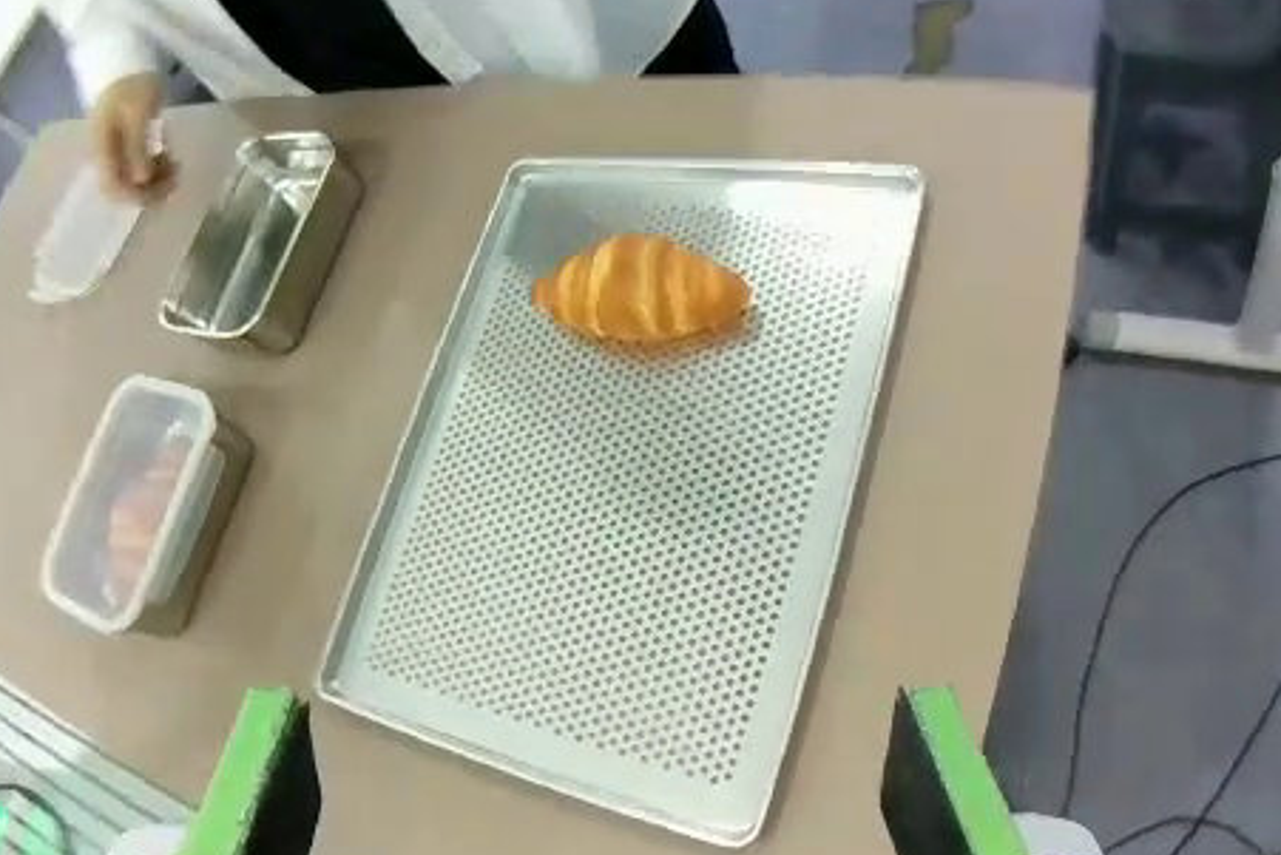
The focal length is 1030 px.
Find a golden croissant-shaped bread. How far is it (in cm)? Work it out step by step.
Position in the image: (640, 291)
Opposite edges: (641, 237), (641, 342)
Apparent size = 342 − 237 = 105 px
Real size ≈ 6.4 cm
Depth = focal length × real size / apparent size = 1030 × 6.4 / 105 = 62.8 cm
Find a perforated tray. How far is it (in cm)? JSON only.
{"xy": [589, 592], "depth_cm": 59.7}
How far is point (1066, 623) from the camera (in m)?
1.269
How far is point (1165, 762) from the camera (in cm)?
113.9
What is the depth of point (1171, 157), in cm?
130.0
